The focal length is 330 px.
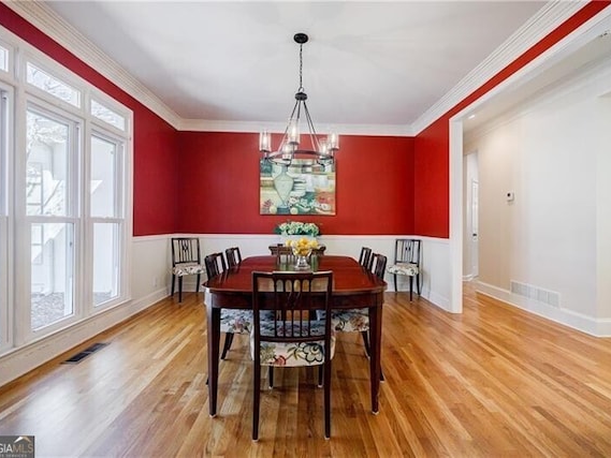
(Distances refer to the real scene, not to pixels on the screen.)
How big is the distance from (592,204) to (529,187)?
0.90 meters

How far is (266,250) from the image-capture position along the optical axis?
5.56 metres

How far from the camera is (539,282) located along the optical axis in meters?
4.02

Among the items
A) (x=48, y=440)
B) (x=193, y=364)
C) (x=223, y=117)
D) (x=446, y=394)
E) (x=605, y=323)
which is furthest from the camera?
(x=223, y=117)

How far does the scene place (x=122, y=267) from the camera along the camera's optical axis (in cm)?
385

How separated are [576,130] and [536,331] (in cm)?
223

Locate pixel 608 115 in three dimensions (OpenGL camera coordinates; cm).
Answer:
(306, 115, -327)

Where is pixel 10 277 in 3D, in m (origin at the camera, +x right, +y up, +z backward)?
(-2.09, -0.34, -2.37)

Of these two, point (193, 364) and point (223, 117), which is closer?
point (193, 364)

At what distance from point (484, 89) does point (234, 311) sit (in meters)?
3.38

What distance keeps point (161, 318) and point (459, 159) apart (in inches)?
165

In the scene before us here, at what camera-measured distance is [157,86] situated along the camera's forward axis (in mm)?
4074

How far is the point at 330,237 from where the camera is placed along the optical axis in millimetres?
5524

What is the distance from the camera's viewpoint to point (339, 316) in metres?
2.34

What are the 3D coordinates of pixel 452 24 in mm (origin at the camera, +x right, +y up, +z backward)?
(1199, 1669, -2654)

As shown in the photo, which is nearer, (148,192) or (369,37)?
(369,37)

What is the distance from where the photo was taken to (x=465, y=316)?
3.98 meters

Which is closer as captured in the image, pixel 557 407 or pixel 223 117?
pixel 557 407

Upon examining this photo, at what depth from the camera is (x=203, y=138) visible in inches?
216

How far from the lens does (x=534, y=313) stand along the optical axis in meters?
4.04

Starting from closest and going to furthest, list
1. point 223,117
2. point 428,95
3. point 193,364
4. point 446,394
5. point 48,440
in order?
point 48,440 → point 446,394 → point 193,364 → point 428,95 → point 223,117

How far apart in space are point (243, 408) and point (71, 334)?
76.5 inches

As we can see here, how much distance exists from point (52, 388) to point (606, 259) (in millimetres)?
4924
